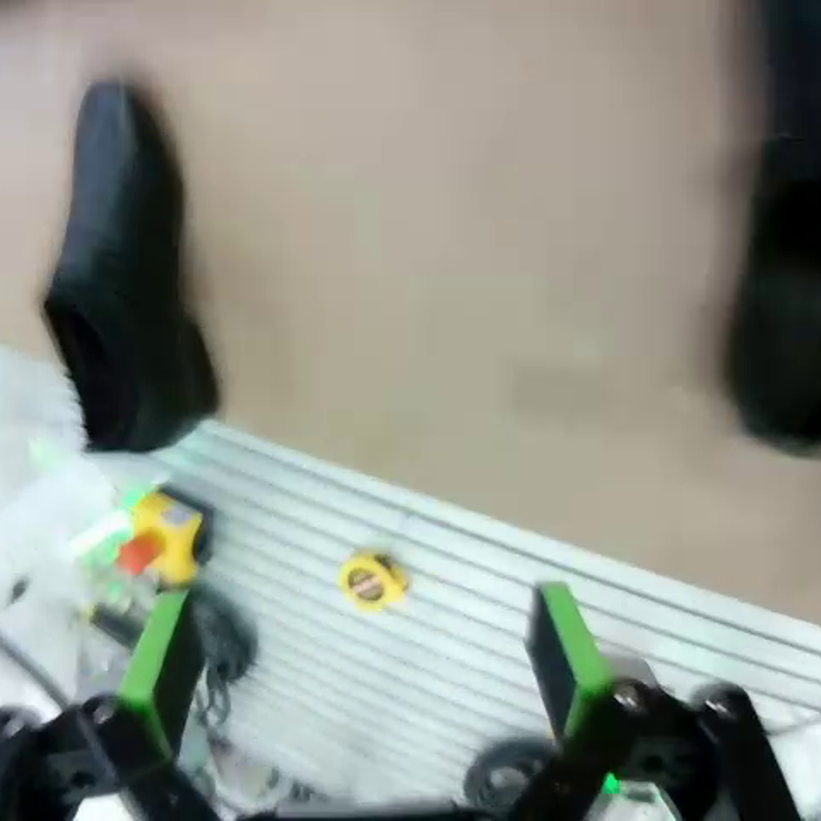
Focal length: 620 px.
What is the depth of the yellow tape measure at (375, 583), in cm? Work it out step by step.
Physical span ≈ 5.7 cm
Endpoints: (353, 558), (392, 603)
Span in the image = √((392 - 353)² + (603 - 558)²) = 60 px
Distance from the camera = focal length · physical span / span in the image = 620 · 5.7 / 60 = 58.9 cm
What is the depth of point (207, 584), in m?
0.718
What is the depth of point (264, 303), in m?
0.389
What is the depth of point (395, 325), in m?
0.353
